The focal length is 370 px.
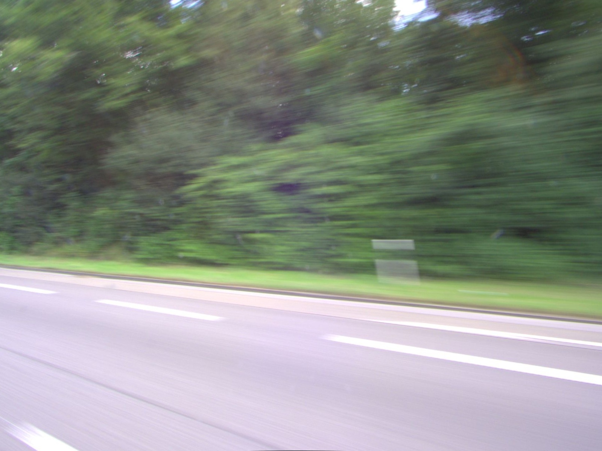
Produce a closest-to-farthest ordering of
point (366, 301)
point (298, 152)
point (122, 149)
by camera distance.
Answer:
point (366, 301)
point (298, 152)
point (122, 149)

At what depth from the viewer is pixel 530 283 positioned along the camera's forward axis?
8.80 metres

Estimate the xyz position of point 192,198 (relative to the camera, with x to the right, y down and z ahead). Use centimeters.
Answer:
(-463, -109, 1559)

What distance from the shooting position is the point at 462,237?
995 cm

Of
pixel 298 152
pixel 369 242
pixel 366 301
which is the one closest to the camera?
pixel 366 301

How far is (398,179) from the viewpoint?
11.5 meters

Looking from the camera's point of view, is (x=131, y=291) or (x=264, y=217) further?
(x=264, y=217)

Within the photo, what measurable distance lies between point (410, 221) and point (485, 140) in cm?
279

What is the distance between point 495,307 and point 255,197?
8363 mm

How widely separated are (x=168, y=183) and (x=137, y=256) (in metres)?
3.41

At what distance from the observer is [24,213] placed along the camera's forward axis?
2253 cm

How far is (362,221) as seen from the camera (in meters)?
11.5

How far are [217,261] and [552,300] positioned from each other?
10.6 m

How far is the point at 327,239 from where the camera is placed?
38.3 ft

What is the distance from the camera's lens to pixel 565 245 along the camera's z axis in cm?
902

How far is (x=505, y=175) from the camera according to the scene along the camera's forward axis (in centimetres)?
952

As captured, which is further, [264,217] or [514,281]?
[264,217]

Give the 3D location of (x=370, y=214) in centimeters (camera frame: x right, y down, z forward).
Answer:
(206, -33, 1113)

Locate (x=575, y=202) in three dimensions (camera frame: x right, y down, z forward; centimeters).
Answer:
(660, -53, 901)

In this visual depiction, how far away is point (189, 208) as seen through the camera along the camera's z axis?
51.1 ft

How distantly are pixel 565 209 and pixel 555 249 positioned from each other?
0.95m

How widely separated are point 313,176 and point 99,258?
39.7ft

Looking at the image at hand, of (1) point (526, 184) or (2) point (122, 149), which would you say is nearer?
(1) point (526, 184)
